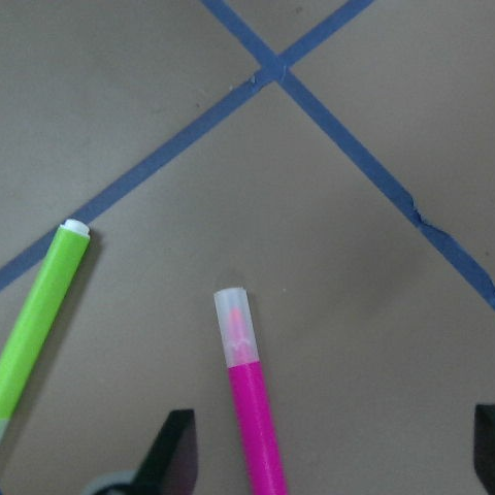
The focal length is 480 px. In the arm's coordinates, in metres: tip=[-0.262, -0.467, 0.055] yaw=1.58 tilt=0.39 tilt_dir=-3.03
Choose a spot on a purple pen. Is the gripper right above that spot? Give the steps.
Purple pen: pixel (240, 351)
Going straight down, the gripper lands at: (330, 410)
Gap right in the picture ≈ -0.040 m
Gap up in the picture ≈ 0.027 m
Picture right, in the arm's axes = (cos(yaw), sin(yaw)) = (cos(1.58), sin(1.58)) = (-0.009, 1.000)
Picture up, in the arm's axes = (-sin(yaw), cos(yaw)) = (-1.000, -0.009)
Move = gap right × picture right + gap up × picture up = -0.040 × (-0.009, 1.000) + 0.027 × (-1.000, -0.009) = (-0.027, -0.040) m
Target = tip + move = (-0.262, -0.467) + (-0.027, -0.040) = (-0.289, -0.507) m
Length of the move = √((-0.027)² + (-0.040)²) = 0.048 m
Lined up (within 0.02 m)? 0.048 ≥ 0.02, so no
